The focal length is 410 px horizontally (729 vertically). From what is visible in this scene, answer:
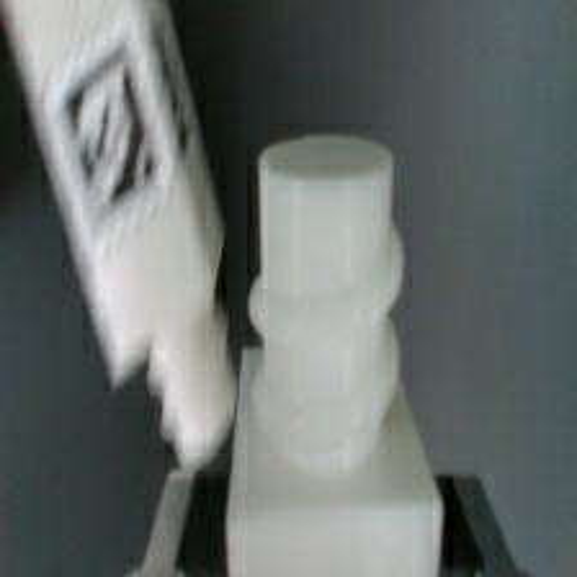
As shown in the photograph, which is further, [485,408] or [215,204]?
[485,408]

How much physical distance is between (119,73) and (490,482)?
0.539 ft

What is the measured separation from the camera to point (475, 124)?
0.147 metres

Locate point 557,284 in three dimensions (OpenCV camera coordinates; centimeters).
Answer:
(10.3, 0.0, 15.9)

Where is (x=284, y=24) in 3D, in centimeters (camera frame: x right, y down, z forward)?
(-0.3, -4.9, 13.8)

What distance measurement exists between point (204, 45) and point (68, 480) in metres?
0.109

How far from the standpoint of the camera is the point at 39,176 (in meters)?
0.141

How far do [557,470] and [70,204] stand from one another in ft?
0.633

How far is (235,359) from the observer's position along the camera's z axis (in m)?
0.156

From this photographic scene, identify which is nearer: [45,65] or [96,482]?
[45,65]

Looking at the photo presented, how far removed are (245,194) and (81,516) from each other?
9.9 cm

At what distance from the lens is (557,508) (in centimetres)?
17.7

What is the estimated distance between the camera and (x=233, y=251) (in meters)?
0.149

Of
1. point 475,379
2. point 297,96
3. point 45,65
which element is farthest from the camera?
point 475,379

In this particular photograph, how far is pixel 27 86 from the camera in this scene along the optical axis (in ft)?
0.446

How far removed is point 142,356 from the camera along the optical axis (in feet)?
0.505

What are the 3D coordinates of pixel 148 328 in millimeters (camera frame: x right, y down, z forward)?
(-42, 7, 120)

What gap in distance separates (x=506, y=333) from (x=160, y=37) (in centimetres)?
14.0

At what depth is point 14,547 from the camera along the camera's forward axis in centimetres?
16.4

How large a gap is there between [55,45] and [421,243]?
12.3 centimetres

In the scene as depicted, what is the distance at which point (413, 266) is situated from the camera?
15.4cm

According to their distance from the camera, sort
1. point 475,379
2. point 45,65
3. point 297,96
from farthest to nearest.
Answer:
point 475,379
point 297,96
point 45,65
